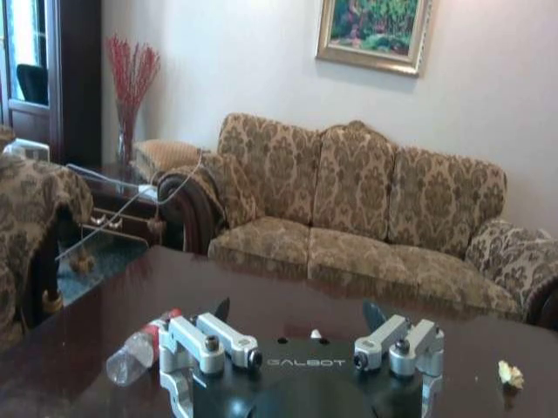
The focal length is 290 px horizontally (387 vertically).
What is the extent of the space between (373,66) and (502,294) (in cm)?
140.7

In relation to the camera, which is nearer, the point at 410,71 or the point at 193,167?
the point at 193,167

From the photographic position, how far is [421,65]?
82.77 inches

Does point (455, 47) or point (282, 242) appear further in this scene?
point (455, 47)

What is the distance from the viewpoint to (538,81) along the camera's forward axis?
2.033m

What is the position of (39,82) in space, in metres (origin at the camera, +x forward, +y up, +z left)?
(2.017, 0.695, 1.764)

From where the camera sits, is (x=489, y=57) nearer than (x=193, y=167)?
No

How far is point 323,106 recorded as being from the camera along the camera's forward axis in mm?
2213

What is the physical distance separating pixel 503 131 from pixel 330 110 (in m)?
1.297

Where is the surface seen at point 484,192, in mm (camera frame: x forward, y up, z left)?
(1863, 89, -1332)

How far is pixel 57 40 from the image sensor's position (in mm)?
1914

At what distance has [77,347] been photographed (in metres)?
0.547

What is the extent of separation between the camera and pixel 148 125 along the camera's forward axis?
2.388m

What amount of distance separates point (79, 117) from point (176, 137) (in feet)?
2.375

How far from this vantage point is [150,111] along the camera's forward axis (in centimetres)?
236.9

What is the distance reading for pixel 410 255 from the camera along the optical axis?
172.3 centimetres

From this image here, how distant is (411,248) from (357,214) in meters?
0.376

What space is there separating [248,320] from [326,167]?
138.9cm

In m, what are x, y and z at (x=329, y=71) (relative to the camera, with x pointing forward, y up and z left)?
(2.176, 0.806, -0.349)

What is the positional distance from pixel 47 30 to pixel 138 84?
0.578m

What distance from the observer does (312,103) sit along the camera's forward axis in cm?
221.7
